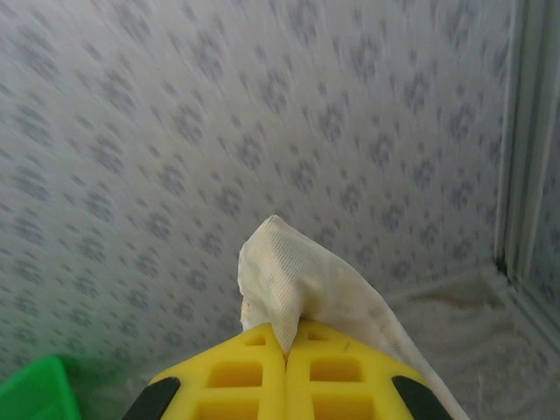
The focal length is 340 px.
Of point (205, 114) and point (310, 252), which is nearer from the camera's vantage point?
point (310, 252)

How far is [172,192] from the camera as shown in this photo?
1.599 feet

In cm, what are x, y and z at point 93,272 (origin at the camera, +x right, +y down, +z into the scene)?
(-30.9, 10.2, 55.7)

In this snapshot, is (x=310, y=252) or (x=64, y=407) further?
(x=64, y=407)

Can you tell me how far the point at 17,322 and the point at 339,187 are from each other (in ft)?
2.01

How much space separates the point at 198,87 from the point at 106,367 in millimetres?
623

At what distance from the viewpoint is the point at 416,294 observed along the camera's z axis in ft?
2.04

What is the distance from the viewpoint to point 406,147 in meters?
0.48

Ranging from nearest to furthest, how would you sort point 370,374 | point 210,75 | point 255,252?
1. point 370,374
2. point 255,252
3. point 210,75

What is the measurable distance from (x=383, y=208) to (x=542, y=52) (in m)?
0.28

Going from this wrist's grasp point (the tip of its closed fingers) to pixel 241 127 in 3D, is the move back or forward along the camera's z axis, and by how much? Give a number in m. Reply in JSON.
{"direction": "forward", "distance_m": 0.349}

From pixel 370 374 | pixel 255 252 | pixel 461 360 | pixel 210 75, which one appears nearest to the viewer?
pixel 370 374

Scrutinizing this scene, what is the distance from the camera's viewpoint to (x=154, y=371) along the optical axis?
67.5 cm

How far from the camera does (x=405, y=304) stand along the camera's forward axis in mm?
613

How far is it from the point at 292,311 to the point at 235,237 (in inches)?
18.71

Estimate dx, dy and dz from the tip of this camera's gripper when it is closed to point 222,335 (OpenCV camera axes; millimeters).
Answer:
(-118, 214, 587)

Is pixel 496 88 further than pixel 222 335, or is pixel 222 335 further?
pixel 222 335

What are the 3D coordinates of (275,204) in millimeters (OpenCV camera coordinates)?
(-9, -9, 518)

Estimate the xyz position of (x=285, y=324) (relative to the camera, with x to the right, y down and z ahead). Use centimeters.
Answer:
(0.1, 2.6, 7.7)

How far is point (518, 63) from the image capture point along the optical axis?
0.42 metres

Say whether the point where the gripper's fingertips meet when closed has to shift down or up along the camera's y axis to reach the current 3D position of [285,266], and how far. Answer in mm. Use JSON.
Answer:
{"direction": "up", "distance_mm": 22}

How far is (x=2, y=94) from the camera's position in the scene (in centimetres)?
38.9

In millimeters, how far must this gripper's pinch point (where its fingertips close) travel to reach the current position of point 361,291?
25

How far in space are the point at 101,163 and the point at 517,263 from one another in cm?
70.2

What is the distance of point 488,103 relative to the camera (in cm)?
46.0

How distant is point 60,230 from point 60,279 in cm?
10.6

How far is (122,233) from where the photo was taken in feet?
1.70
